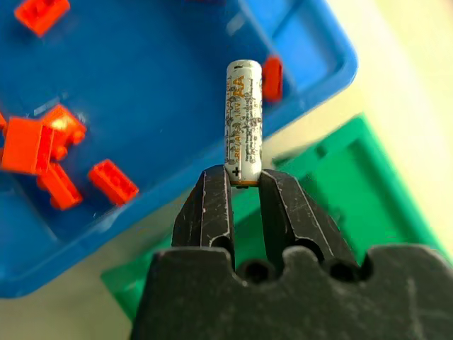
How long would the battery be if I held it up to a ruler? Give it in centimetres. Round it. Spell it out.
Five centimetres.
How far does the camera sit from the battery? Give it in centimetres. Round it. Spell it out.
Eleven centimetres.
